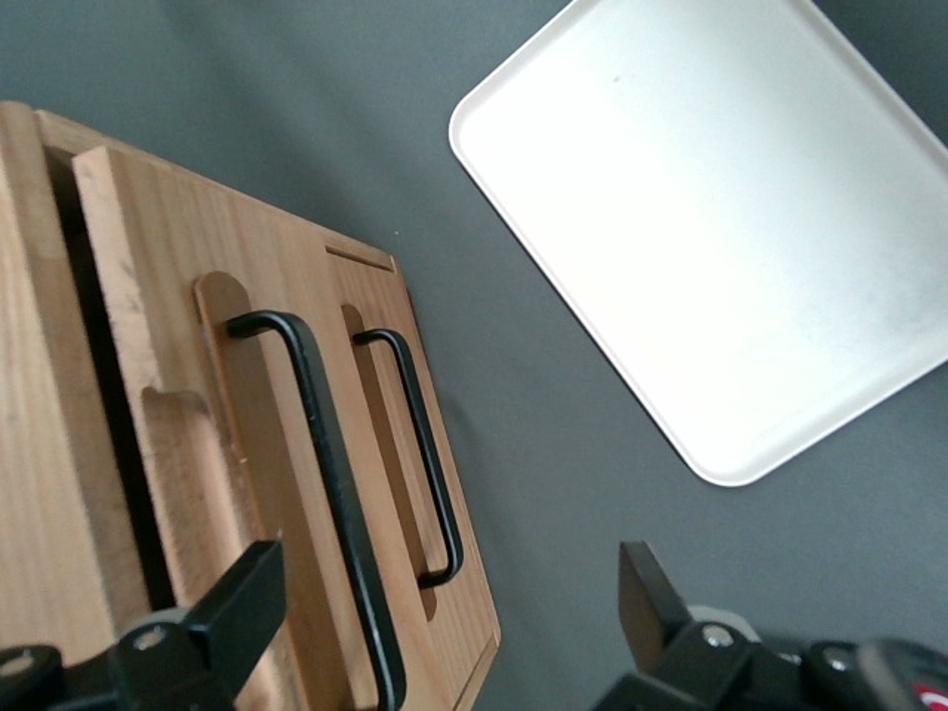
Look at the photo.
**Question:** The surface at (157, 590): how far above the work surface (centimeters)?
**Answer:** approx. 31.6 cm

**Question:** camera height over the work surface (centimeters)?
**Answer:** approx. 46.1 cm

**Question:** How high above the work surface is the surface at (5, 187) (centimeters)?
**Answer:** approx. 33.0 cm

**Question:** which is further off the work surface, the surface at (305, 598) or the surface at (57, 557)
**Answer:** the surface at (57, 557)

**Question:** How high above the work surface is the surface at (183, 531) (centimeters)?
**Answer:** approx. 30.8 cm

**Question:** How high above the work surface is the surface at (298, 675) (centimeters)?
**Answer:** approx. 29.1 cm

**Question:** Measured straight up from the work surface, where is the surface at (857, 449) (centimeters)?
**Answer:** approx. 0.0 cm

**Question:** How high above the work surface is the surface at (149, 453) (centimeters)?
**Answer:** approx. 31.2 cm

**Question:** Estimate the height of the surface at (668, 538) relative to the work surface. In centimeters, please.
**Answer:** approx. 0.0 cm

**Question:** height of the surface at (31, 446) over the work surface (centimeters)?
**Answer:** approx. 33.2 cm

